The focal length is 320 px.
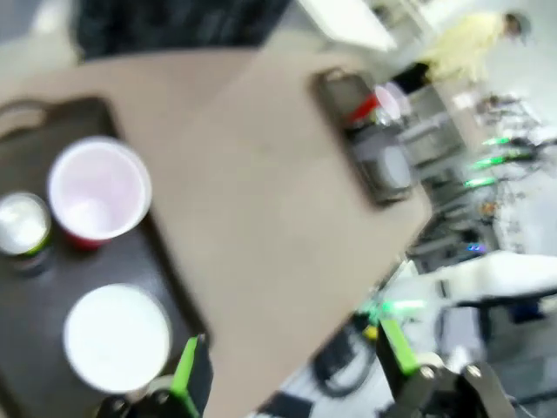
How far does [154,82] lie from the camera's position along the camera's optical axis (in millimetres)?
462

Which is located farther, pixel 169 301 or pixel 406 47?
pixel 406 47

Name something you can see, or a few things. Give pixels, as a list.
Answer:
- cup [97,189]

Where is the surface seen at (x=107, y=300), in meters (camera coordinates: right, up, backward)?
(-0.175, -0.089, -0.297)

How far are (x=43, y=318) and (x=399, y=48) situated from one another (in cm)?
315.2

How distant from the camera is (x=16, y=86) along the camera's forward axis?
12.12 inches

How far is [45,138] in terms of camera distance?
1.064 ft

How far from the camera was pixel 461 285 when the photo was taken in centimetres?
70.9

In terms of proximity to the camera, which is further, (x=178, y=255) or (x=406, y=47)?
(x=406, y=47)

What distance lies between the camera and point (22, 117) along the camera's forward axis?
0.303 m

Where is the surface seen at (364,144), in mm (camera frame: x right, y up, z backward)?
(217, 168, -707)

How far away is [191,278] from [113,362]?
0.163 m

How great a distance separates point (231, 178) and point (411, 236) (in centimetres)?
54.1

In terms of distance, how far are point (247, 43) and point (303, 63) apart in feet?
0.600

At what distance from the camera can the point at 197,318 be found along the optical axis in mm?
390

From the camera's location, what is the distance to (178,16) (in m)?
0.473

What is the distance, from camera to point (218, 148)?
49.9 cm

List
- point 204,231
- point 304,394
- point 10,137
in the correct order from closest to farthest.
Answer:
point 10,137, point 204,231, point 304,394
